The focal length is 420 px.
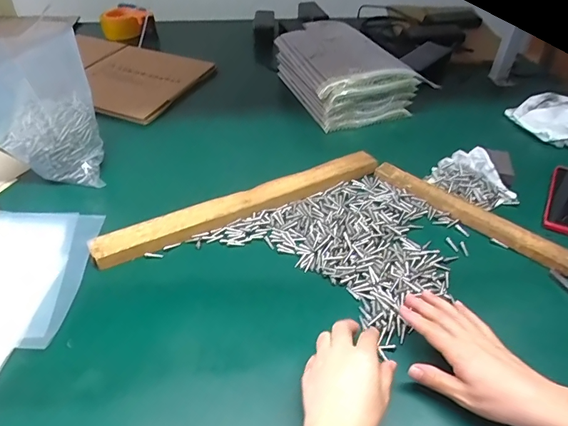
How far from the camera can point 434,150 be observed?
90.6 centimetres

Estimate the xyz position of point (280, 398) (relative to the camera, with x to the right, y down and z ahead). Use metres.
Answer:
(-0.003, 0.191, 0.431)

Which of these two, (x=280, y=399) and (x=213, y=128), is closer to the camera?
(x=280, y=399)

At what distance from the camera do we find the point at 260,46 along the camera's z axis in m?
0.991

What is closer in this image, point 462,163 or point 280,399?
point 280,399

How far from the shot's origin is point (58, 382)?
0.425 metres

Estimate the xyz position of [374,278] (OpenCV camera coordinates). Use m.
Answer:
(0.115, 0.083, 0.527)

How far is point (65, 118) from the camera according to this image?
616 millimetres

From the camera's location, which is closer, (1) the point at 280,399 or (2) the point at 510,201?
(1) the point at 280,399

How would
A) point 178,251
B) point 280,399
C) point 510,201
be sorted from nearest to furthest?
point 280,399
point 178,251
point 510,201

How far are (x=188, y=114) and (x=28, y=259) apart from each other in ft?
1.265

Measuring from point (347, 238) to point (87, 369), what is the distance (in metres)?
0.349

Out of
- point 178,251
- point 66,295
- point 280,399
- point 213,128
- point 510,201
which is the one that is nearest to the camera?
point 280,399

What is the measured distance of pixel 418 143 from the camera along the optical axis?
912mm

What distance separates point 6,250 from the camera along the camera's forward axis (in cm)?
55.4

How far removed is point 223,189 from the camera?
81.7cm

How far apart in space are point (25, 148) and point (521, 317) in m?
0.698

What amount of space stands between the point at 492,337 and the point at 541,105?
60.9 centimetres

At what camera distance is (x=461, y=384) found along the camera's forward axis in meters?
0.392

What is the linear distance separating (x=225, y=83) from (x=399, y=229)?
0.716 metres

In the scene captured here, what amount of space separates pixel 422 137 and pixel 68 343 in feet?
2.464

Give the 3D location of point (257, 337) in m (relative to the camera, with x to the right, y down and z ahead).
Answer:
(-0.031, 0.144, 0.481)

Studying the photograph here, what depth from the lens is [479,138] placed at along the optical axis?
81.1cm
